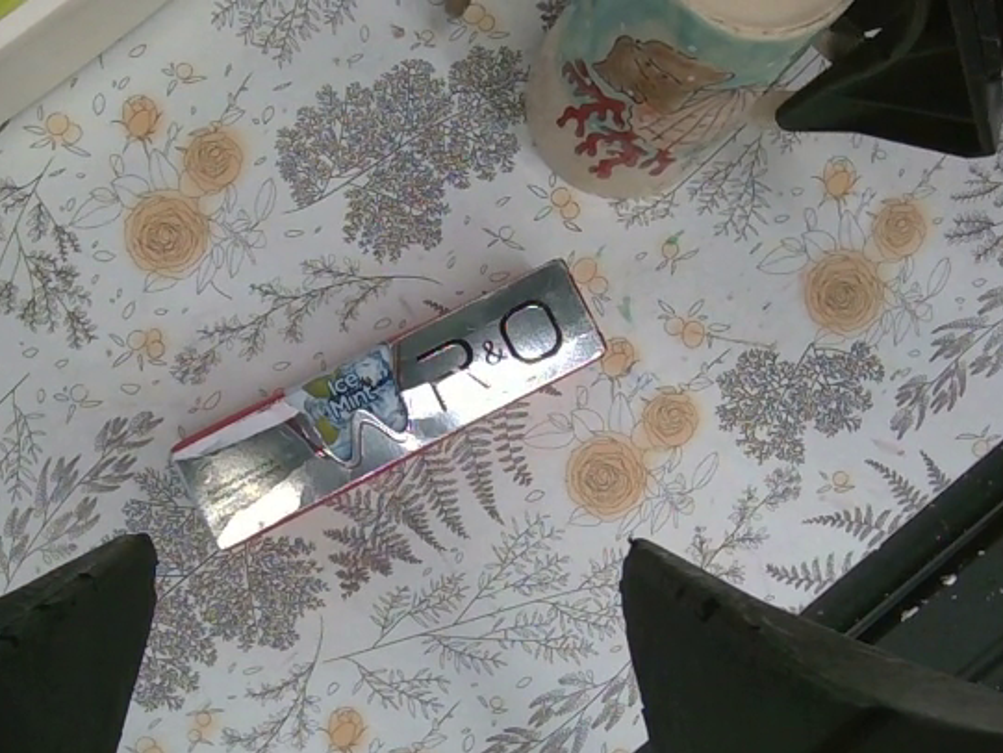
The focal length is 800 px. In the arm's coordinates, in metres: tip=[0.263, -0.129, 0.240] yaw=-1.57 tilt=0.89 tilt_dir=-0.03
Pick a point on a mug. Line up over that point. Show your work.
Mug: pixel (659, 69)
Going straight down, the gripper lands at: (368, 500)
Gap right in the image ≈ 0.099 m
Gap up in the image ≈ 0.154 m
Image right, in the arm's axes = (cos(yaw), sin(yaw)) = (cos(-1.57), sin(-1.57)) = (0.001, -1.000)
Image up, in the arm's axes = (-sin(yaw), cos(yaw)) = (1.000, 0.001)
Move = gap right * image right + gap up * image up = 0.099 * (0.001, -1.000) + 0.154 * (1.000, 0.001) = (0.154, -0.099) m
New position = tip + move = (0.263, -0.129) + (0.154, -0.099) = (0.417, -0.228) m
Length of the move = sqrt(0.154^2 + (-0.099)^2) = 0.183 m
Lined up before the move (within 0.02 m)? 0.183 >= 0.02, so no
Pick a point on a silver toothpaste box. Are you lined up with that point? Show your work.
Silver toothpaste box: pixel (266, 464)
Going straight down, the gripper lands at: (368, 500)
Gap right in the image ≈ -0.043 m
Gap up in the image ≈ 0.017 m
Image right, in the arm's axes = (cos(yaw), sin(yaw)) = (cos(-1.57), sin(-1.57)) = (0.001, -1.000)
Image up, in the arm's axes = (-sin(yaw), cos(yaw)) = (1.000, 0.001)
Move = gap right * image right + gap up * image up = -0.043 * (0.001, -1.000) + 0.017 * (1.000, 0.001) = (0.017, 0.043) m
New position = tip + move = (0.263, -0.129) + (0.017, 0.043) = (0.280, -0.086) m
Length of the move = sqrt(0.017^2 + 0.043^2) = 0.046 m
Lined up (within 0.02 m)? 0.046 >= 0.02, so no
